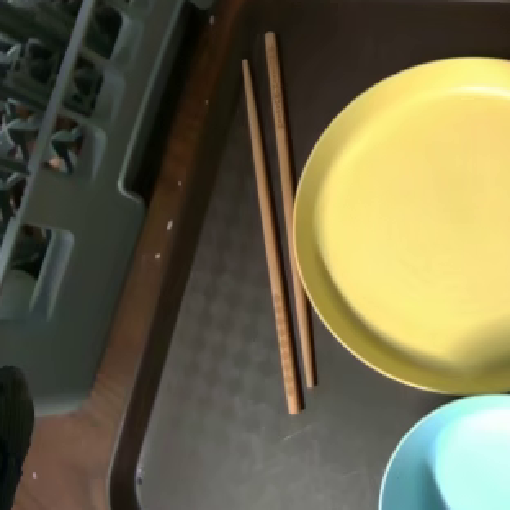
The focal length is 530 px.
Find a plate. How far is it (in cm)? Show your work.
Location: (474, 205)
Endpoints: (471, 58), (471, 393)
Apparent size = 393 - 58 = 335 px
Physical size ~ 18.7 cm
Depth = focal length * physical size / apparent size = 530 * 18.7 / 335 = 29.6 cm
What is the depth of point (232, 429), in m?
0.341
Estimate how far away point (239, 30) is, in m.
0.392
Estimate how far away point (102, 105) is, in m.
0.348
